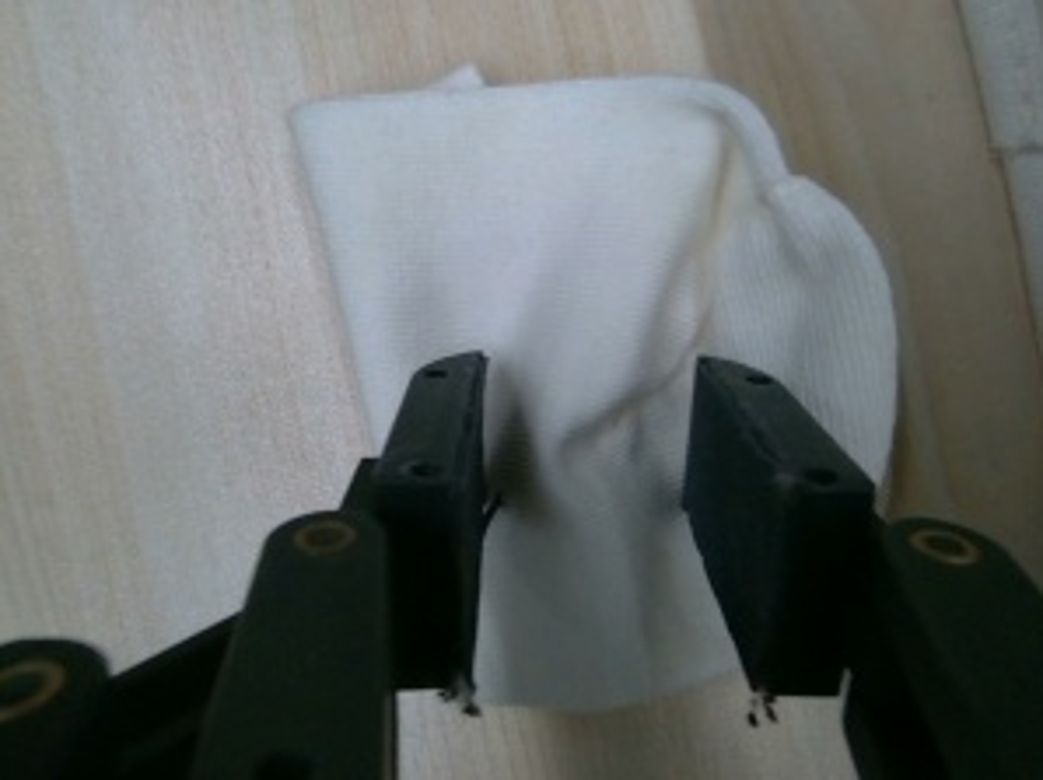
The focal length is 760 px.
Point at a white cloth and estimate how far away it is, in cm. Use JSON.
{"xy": [579, 229], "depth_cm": 11.3}
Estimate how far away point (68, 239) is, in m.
0.120
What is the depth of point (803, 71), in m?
0.115
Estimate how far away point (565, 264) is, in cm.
11.4
